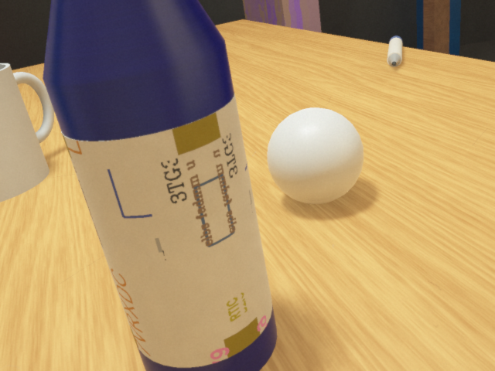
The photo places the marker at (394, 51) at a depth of 54 cm.
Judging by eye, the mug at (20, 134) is 38 cm from the camera.
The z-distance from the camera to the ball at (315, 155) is 26 cm.
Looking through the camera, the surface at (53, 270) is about 27 cm away.
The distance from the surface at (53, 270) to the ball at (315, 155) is 16 cm.
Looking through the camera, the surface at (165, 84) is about 13 cm away.
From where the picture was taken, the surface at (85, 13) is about 13 cm away.
